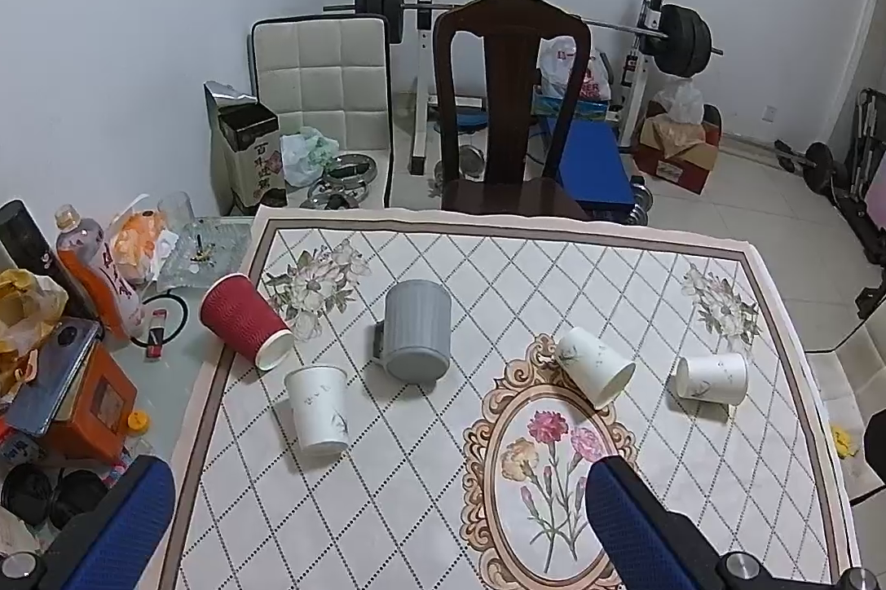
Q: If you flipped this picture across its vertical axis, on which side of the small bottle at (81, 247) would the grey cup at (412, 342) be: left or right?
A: Left.
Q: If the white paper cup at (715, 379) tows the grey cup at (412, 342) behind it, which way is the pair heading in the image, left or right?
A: Right.
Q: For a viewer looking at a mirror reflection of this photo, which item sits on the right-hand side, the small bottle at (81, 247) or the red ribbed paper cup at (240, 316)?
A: The small bottle.
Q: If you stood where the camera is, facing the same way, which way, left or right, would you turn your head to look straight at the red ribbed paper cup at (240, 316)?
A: Left.
